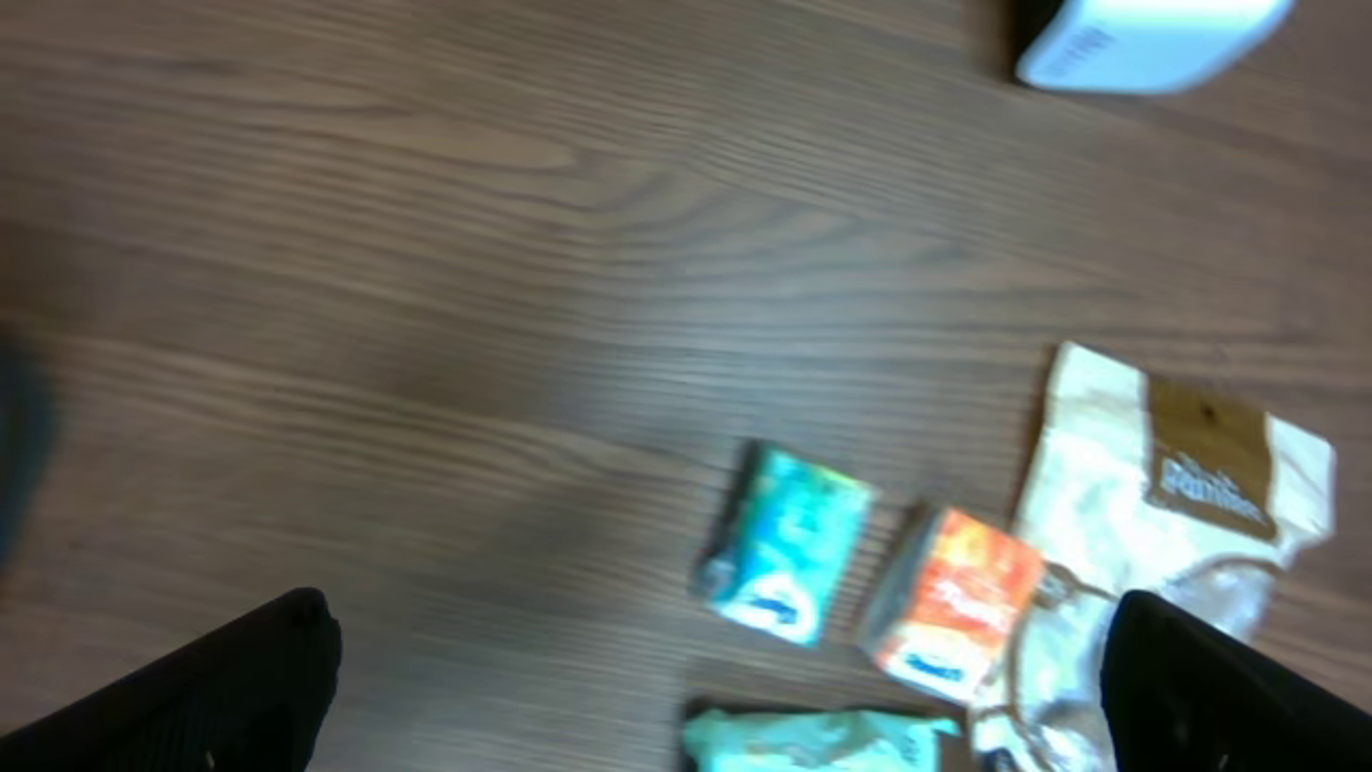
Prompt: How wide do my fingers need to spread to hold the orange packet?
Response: 56 millimetres

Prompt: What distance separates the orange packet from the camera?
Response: 291 millimetres

